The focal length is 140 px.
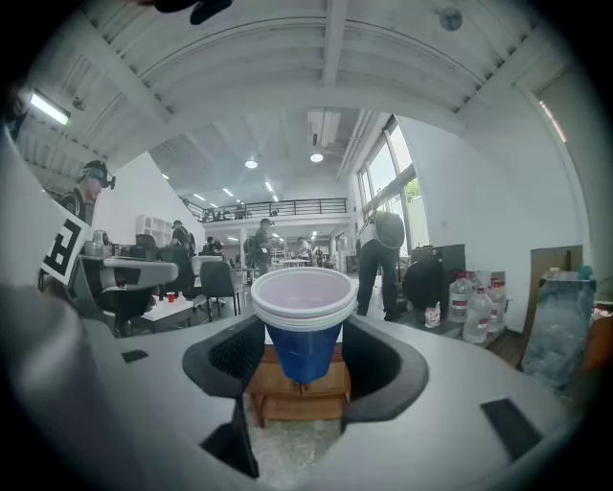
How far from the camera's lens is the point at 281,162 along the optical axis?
608.1 cm

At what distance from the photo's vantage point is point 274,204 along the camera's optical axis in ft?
22.23

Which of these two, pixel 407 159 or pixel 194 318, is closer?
pixel 194 318

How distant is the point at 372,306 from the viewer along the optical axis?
2.04 metres

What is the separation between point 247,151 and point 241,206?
103.72 inches

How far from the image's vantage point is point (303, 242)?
18.027 ft

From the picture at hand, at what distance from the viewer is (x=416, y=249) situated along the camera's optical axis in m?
1.75

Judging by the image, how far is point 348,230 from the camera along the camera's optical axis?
6.59 m

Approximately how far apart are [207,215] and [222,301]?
6.30 m

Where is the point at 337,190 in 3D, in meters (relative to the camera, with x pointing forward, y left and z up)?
(6.690, -1.475, 2.573)

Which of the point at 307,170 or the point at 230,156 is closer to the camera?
the point at 230,156

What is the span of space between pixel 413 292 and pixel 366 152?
4896 mm

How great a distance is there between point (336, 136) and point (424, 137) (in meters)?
3.64

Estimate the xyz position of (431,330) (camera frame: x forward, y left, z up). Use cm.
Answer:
(106.9, -126.2, -88.1)

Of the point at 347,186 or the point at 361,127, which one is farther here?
the point at 347,186

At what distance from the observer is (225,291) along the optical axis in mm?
1487

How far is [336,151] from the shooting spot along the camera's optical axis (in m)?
5.23
